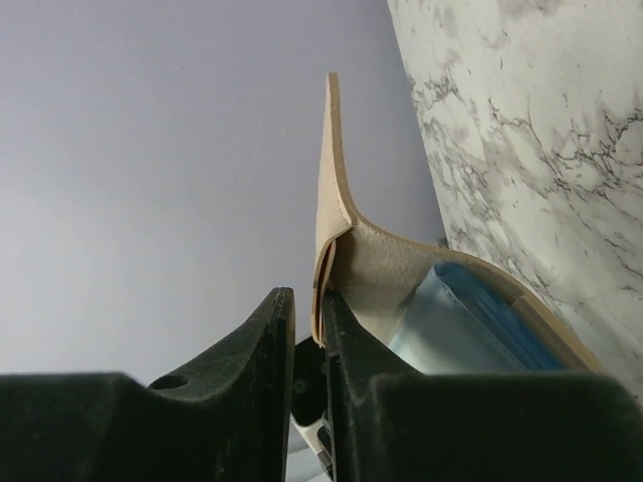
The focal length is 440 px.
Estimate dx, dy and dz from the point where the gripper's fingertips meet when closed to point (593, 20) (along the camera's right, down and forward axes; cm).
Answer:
(10.3, -10.0, 0.7)

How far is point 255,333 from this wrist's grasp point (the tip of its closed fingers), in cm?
5.1

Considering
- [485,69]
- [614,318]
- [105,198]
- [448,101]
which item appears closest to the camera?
[614,318]

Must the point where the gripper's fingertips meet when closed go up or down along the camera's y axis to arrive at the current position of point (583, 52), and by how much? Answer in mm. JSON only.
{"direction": "up", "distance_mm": 93}

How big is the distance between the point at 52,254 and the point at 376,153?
49.1 cm

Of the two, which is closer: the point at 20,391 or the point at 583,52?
the point at 20,391

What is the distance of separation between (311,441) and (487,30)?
0.247 metres

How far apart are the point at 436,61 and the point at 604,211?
227 mm

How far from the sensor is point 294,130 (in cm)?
57.9

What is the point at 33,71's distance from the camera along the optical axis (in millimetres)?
550

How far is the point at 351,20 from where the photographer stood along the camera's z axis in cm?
53.4

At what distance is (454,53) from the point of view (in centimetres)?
31.4

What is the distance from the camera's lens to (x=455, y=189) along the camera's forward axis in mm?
443

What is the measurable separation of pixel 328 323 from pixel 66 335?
71.6 centimetres

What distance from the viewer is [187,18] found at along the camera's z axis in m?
0.531

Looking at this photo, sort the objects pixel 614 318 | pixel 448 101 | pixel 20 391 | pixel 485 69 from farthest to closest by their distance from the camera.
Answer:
pixel 448 101 > pixel 485 69 > pixel 614 318 > pixel 20 391

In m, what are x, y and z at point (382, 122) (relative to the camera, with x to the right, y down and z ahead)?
(0.080, -0.157, 0.577)

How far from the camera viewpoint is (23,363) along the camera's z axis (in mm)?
702

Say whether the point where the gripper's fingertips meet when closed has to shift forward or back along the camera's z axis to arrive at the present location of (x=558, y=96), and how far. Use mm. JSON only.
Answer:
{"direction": "forward", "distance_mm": 46}

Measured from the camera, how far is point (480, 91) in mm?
288

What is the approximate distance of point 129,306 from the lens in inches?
26.28

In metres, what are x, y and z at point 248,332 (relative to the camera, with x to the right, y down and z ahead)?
(-0.017, 0.021, 0.102)

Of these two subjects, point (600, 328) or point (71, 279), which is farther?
point (71, 279)

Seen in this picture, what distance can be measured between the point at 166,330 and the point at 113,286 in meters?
0.105

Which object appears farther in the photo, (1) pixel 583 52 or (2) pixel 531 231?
(2) pixel 531 231

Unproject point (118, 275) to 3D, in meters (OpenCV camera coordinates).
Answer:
(-0.304, 0.052, 0.649)

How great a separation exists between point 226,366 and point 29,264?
2.285 ft
